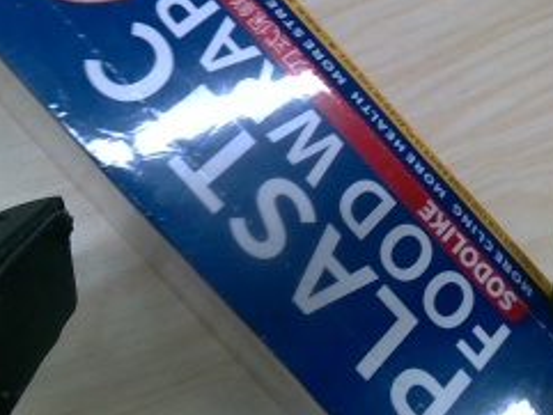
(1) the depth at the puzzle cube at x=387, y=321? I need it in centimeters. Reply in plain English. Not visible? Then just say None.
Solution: None
(2) Point to the box, then give the depth in centimeters. Not visible? Then just say None.
Solution: x=294, y=170, 8.4 centimeters
